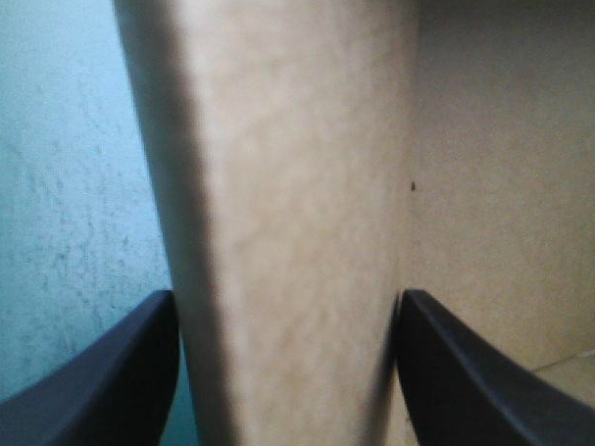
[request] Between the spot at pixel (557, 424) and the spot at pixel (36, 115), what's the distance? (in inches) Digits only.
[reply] 14.4
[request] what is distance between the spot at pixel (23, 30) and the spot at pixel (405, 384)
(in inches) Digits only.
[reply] 15.2
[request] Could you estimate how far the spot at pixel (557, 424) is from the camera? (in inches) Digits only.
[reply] 2.7
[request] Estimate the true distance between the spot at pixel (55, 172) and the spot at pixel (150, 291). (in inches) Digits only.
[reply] 4.2
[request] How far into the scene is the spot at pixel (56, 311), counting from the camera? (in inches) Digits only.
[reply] 11.8
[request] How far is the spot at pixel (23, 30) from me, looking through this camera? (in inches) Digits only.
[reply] 14.2
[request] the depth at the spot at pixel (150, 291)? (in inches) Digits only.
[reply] 12.9
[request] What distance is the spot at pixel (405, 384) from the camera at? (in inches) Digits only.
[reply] 4.6
